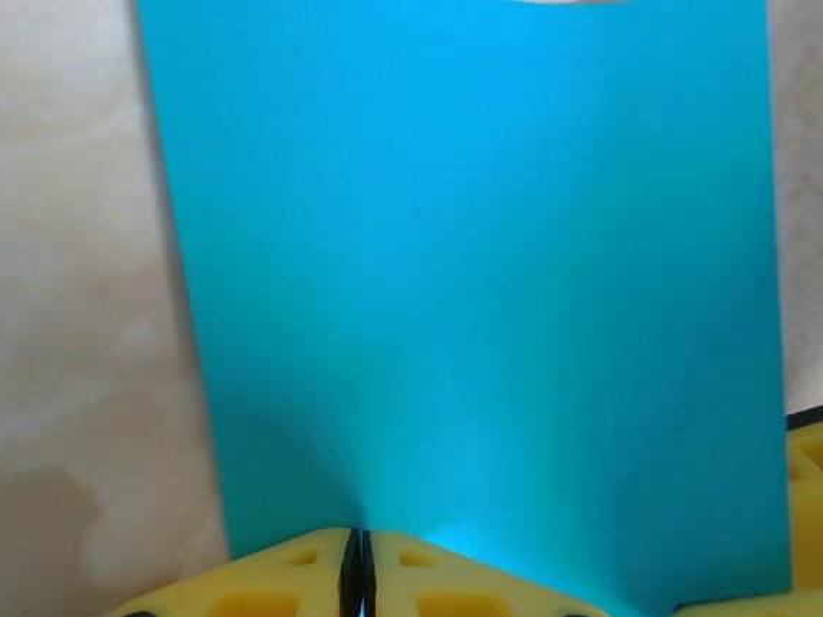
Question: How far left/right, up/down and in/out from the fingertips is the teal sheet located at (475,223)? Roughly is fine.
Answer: right 19 mm, up 50 mm, forward 22 mm

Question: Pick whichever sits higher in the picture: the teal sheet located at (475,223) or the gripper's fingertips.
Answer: the teal sheet located at (475,223)

